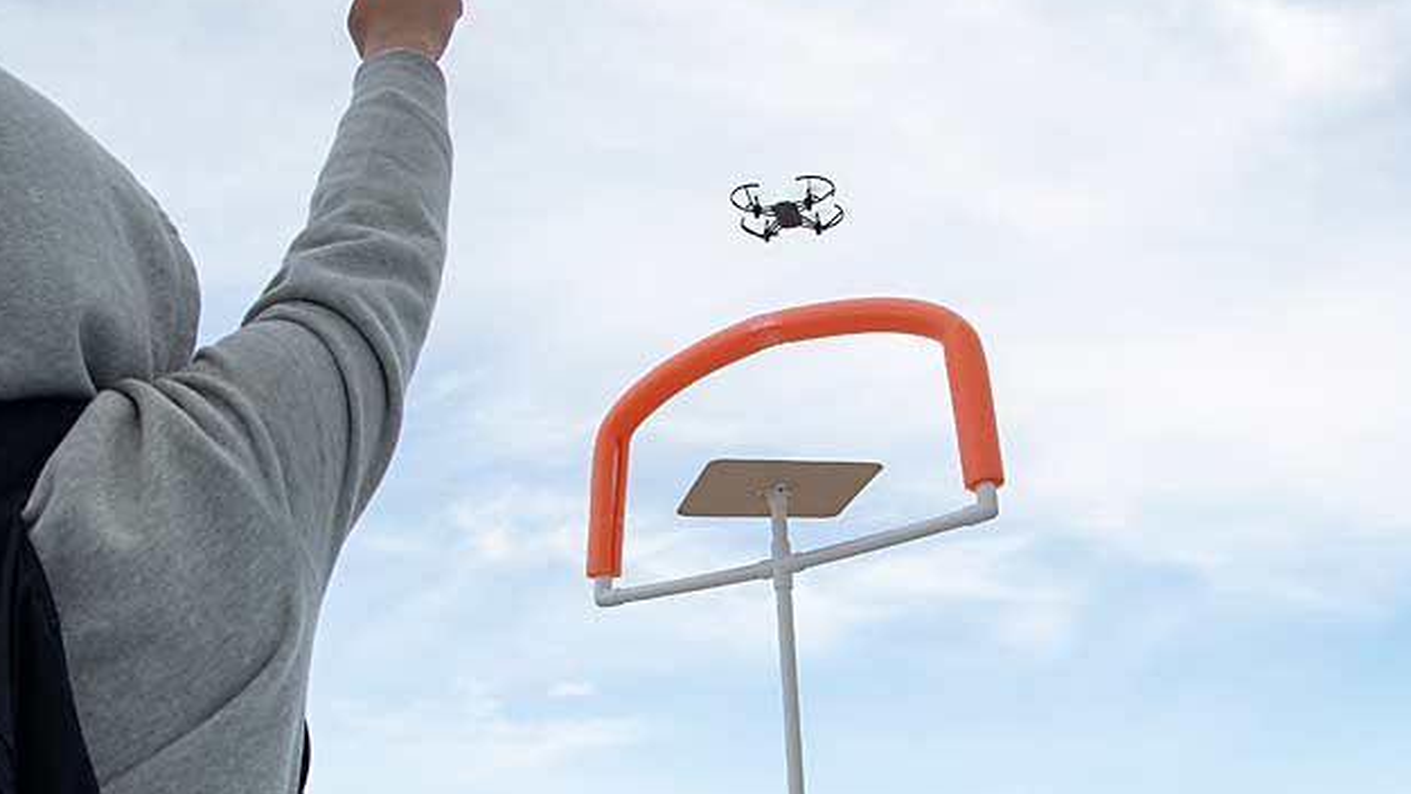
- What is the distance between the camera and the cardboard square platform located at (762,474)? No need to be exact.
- 12ft
